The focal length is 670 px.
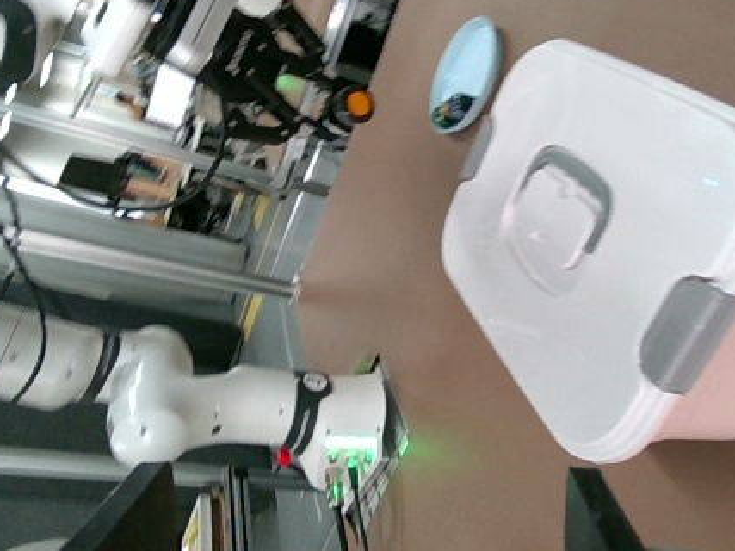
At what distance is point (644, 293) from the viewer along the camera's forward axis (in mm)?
377

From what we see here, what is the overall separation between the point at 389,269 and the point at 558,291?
0.728 m

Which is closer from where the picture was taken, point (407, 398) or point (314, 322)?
point (407, 398)

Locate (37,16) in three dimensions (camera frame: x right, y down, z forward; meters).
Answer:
(-0.258, -0.203, 0.528)

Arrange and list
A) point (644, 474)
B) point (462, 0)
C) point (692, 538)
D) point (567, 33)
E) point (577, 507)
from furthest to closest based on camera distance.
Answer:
point (462, 0) → point (567, 33) → point (644, 474) → point (692, 538) → point (577, 507)

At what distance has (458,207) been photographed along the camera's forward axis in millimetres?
618

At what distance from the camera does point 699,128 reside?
0.354 metres

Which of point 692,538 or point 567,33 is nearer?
point 692,538

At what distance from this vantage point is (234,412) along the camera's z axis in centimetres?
97.4

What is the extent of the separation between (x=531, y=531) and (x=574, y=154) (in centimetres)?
40.7

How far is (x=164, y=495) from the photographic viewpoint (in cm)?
15.1

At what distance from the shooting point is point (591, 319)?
16.35 inches

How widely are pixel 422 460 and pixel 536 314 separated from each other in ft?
1.650

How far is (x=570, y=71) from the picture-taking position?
486 mm

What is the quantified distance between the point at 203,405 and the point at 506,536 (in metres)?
0.454

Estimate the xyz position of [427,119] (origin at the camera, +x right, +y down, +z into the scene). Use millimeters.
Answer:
(107, -274, 1154)

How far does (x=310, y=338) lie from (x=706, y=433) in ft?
3.833

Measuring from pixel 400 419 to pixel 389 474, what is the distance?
0.268 ft

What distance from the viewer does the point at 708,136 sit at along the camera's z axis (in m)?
0.347

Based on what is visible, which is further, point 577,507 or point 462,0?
point 462,0

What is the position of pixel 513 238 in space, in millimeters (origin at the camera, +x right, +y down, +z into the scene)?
(115, -29, 514)

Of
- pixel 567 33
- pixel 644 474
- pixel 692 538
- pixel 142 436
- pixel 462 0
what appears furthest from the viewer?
pixel 462 0

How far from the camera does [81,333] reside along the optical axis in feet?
3.103
